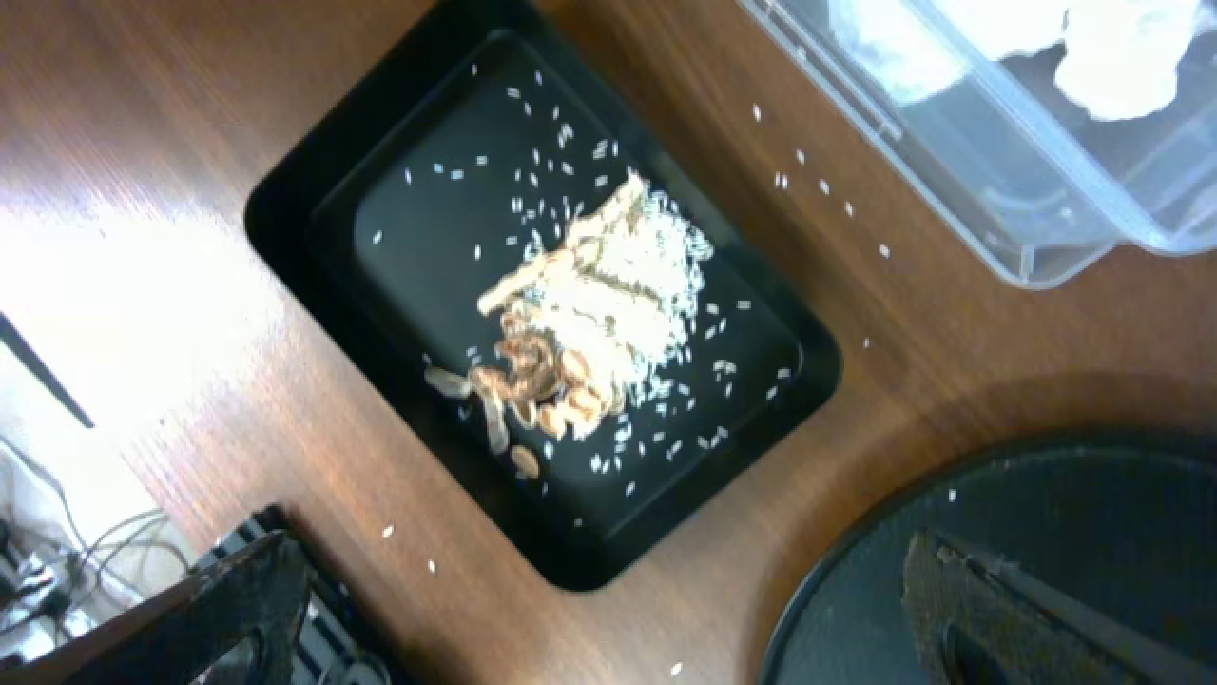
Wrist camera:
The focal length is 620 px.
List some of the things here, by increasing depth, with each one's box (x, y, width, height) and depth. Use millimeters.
- clear plastic container: [740, 0, 477, 289]; 297 mm
- black round plate: [761, 432, 456, 253]; 318 mm
- black rectangular tray: [245, 0, 595, 590]; 344 mm

